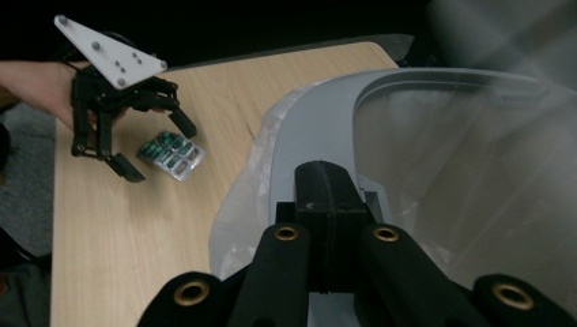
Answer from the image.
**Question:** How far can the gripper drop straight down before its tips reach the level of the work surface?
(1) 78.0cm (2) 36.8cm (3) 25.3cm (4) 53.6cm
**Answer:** 3

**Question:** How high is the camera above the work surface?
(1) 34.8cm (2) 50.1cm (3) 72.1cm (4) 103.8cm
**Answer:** 1

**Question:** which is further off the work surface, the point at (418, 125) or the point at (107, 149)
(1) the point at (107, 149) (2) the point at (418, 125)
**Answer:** 2

